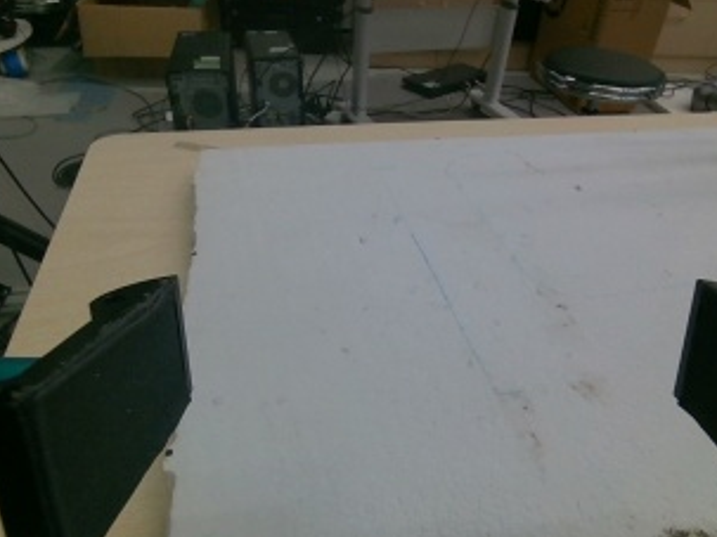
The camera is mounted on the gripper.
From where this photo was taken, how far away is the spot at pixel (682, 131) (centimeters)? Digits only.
48.0

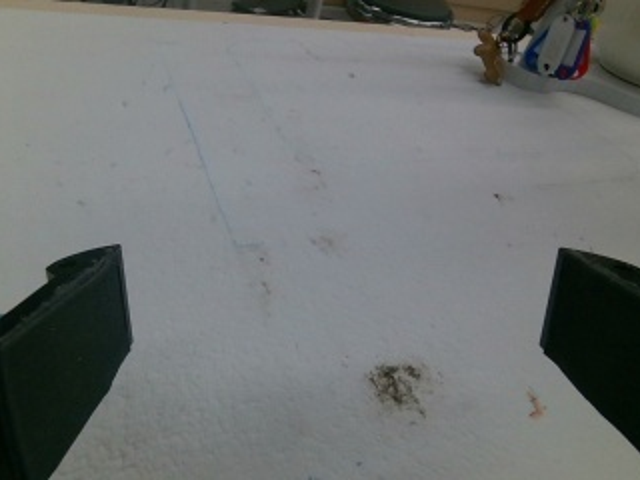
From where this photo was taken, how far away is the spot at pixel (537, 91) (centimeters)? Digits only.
42.0

